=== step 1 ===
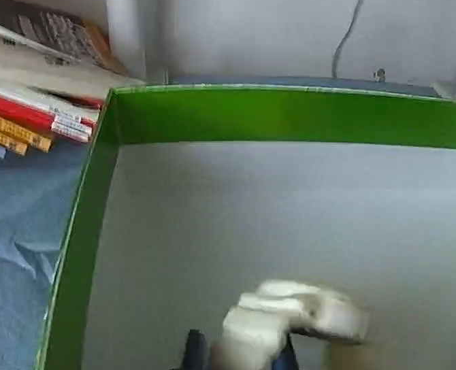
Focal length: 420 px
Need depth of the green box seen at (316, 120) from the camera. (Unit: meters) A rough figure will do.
Its depth is about 0.23 meters.

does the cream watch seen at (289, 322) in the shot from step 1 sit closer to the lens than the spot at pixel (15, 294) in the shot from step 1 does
Yes

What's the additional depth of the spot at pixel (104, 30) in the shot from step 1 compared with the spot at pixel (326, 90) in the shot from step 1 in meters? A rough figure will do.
The gap is 0.15 meters.

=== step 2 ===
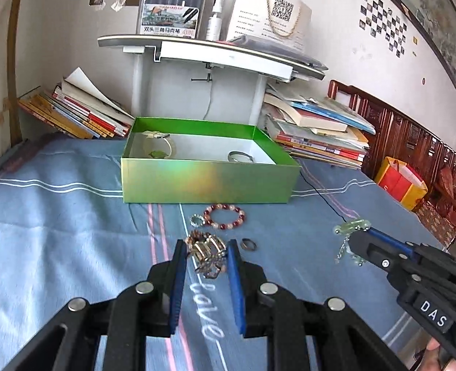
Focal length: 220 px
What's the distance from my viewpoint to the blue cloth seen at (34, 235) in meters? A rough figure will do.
That's 0.20 meters.

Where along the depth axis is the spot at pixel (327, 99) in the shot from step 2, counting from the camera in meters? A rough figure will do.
Depth: 0.63 meters.

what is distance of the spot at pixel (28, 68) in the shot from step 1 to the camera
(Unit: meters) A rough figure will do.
It's about 0.25 meters away.

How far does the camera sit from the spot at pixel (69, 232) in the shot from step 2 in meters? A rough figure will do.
Maybe 0.23 meters.

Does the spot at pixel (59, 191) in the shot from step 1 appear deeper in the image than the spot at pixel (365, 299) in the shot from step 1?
Yes

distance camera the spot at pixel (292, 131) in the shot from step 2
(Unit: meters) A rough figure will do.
Approximately 0.52 meters.

